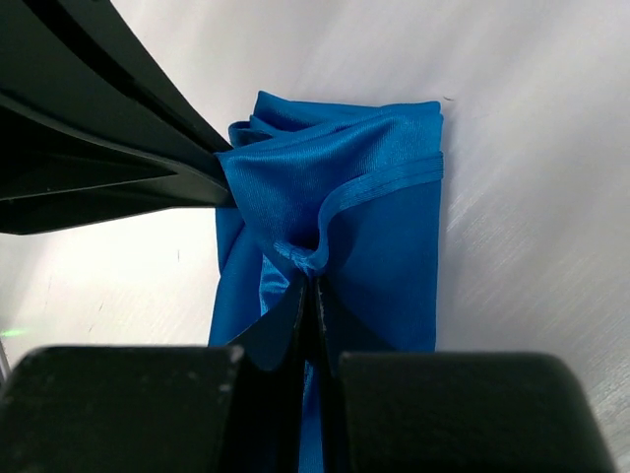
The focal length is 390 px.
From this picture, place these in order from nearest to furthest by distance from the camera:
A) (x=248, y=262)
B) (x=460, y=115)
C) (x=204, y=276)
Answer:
1. (x=460, y=115)
2. (x=248, y=262)
3. (x=204, y=276)

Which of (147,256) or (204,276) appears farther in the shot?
(147,256)

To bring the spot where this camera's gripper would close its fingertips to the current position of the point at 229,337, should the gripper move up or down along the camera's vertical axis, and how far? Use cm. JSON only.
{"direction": "down", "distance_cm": 2.4}

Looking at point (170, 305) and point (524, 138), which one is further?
point (170, 305)

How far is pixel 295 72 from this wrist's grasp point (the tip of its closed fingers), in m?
0.094

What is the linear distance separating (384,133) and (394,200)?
22 millimetres

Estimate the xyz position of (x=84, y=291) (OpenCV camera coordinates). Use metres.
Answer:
(-0.159, 0.038, 0.262)

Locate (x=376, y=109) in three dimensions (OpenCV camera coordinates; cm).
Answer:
(2.1, -4.5, 13.7)

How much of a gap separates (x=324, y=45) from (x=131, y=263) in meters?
0.166

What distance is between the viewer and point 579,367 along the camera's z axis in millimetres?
110

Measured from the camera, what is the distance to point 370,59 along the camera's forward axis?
0.151 meters

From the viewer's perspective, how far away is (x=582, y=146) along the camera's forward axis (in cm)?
11.2

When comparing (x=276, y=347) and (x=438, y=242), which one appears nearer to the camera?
(x=276, y=347)

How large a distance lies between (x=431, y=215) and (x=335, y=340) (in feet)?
0.209

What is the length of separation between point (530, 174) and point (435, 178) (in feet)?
0.093

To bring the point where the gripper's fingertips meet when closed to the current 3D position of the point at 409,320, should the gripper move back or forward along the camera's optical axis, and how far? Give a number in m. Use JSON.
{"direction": "back", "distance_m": 0.020}

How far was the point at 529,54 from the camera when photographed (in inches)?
4.75

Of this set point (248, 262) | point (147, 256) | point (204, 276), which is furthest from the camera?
point (147, 256)

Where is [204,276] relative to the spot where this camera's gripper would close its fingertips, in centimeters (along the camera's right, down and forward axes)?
(-5.5, 0.3, 4.7)

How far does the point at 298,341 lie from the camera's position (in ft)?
0.284

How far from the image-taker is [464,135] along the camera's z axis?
13.1 centimetres

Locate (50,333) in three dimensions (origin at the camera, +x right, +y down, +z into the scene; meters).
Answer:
(-0.199, 0.073, 0.285)

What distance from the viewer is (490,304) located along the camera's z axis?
12.3cm

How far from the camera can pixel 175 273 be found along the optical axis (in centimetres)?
20.9

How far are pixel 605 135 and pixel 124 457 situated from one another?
0.134 metres

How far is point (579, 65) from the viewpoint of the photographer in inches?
4.47

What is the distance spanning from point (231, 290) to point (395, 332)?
0.067 metres
